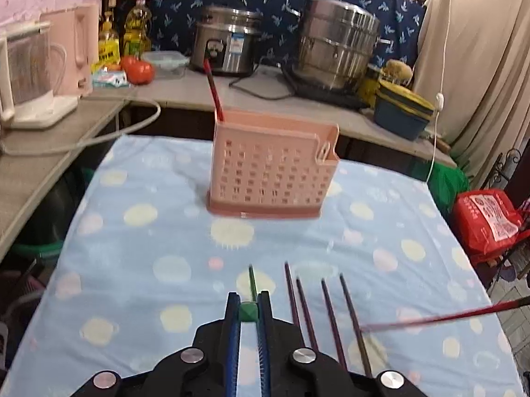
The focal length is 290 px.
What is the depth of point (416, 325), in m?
0.33
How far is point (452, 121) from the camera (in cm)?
106.6
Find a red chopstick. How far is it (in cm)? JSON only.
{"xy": [220, 114], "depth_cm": 37.3}
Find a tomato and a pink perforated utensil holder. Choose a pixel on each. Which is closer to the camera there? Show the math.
Tomato: at (140, 72), depth ≈ 71.9 cm
Pink perforated utensil holder: at (274, 166), depth ≈ 38.4 cm
Depths: 38.4 < 71.9
Closer: pink perforated utensil holder
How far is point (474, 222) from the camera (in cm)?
86.5
